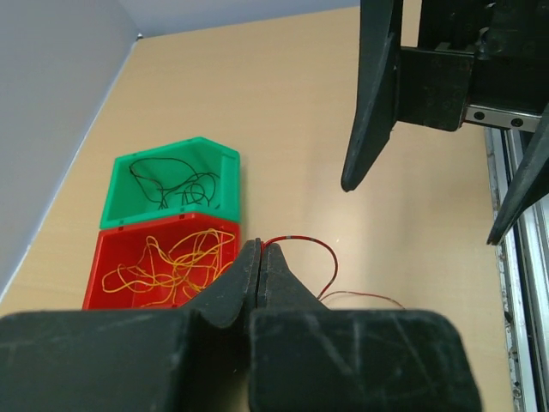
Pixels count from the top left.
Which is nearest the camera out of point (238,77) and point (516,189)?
Point (516,189).
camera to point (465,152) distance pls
436 millimetres.
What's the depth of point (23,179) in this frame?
569 millimetres.
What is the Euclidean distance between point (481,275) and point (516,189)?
266 millimetres.
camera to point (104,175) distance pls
606 millimetres.
